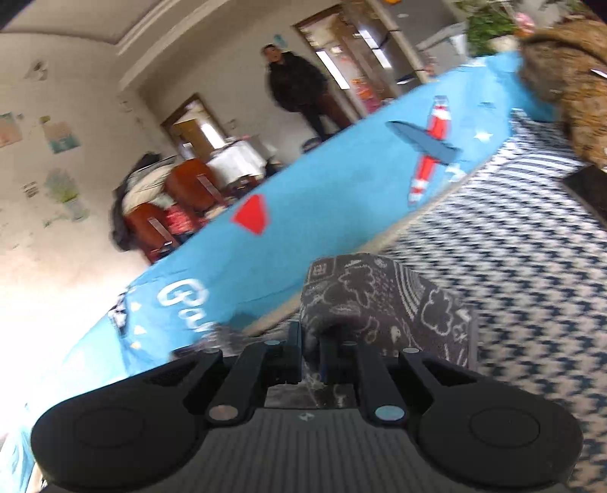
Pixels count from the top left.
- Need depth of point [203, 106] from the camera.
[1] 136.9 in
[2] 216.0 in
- 1
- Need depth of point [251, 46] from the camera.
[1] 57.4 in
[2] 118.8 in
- 2
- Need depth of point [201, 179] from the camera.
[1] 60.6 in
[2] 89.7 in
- 1
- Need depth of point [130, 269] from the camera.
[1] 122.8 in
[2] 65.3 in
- 2
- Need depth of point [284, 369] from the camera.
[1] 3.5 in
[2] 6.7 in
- 1
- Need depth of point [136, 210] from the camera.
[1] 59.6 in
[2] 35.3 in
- 1
